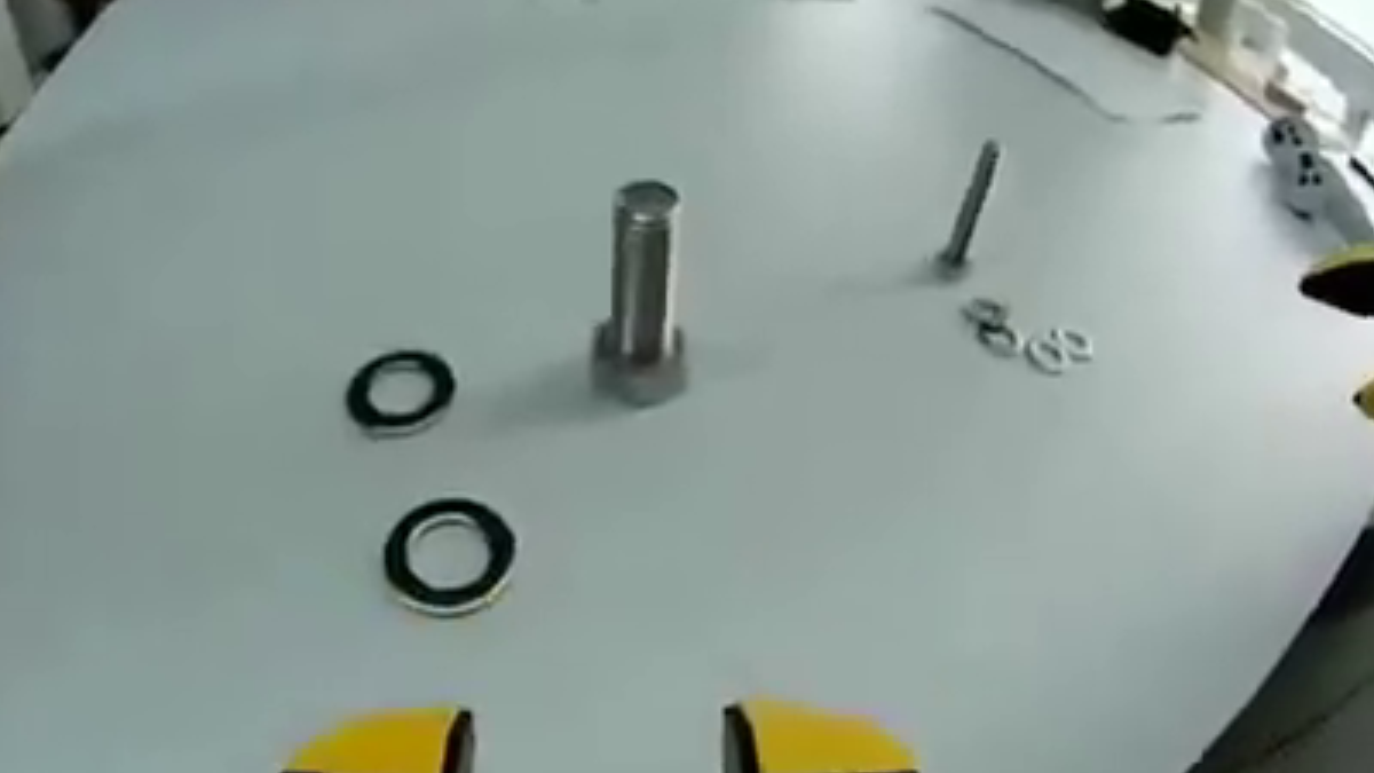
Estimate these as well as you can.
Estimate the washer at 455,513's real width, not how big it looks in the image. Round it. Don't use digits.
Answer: Four centimetres.
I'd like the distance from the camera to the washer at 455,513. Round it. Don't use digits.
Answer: Twenty centimetres.
